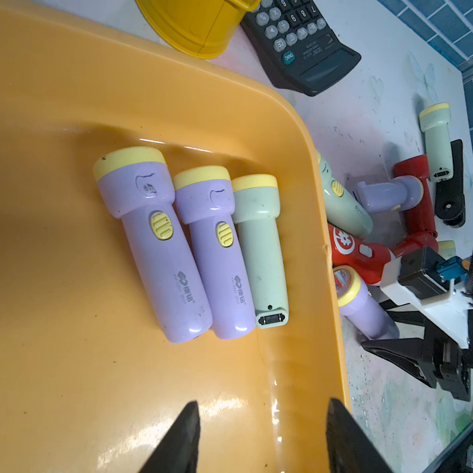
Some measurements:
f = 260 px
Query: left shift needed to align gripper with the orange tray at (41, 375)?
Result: Yep
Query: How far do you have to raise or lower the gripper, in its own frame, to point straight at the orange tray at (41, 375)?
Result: 0.046 m down
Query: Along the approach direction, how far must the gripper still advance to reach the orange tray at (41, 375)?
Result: 0.050 m
